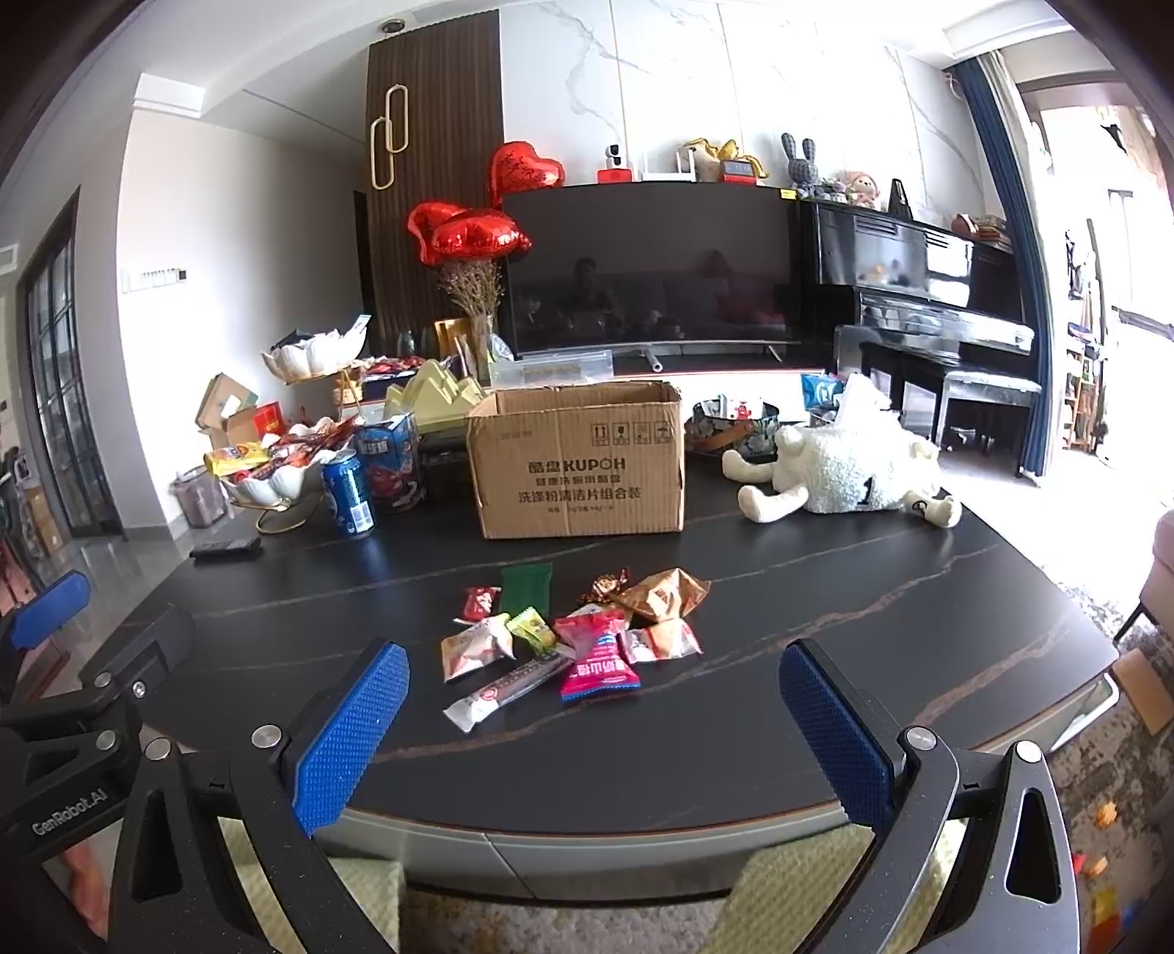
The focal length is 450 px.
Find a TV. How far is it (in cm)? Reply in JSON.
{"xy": [625, 263], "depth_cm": 165.0}
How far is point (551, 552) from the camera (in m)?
0.51
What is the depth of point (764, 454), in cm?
68.4
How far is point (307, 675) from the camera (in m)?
0.34
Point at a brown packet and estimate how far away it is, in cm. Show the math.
Position in the image: (670, 594)
Edges: (626, 606), (709, 584)
Apparent span = √((709 - 626)² + (606 - 584)²) = 86 px
Actual span ≈ 7.4 cm
Distance = focal length × actual span / apparent span = 450 × 7.4 / 86 = 38.7 cm
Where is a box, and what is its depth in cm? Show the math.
Position in the image: (580, 459)
Edges: (471, 466), (683, 454)
Apparent span = √((683 - 471)² + (466 - 454)²) = 212 px
Actual span ≈ 23.0 cm
Distance = focal length × actual span / apparent span = 450 × 23.0 / 212 = 48.8 cm
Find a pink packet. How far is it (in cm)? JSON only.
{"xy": [596, 674], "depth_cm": 31.8}
